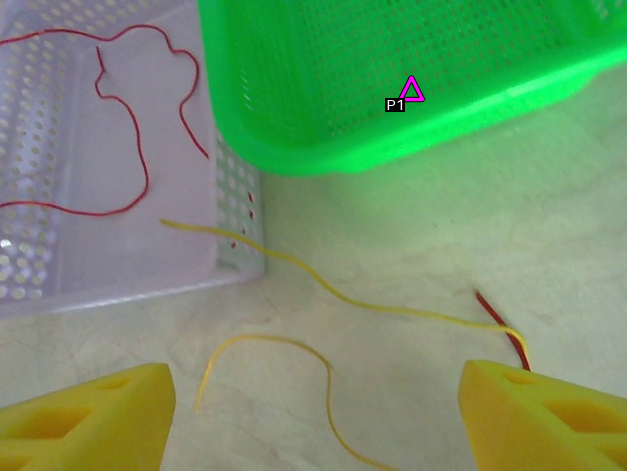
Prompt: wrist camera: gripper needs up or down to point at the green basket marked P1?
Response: up

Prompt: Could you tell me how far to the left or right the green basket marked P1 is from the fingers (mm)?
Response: 75 to the right

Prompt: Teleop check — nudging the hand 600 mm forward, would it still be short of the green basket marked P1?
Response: No.

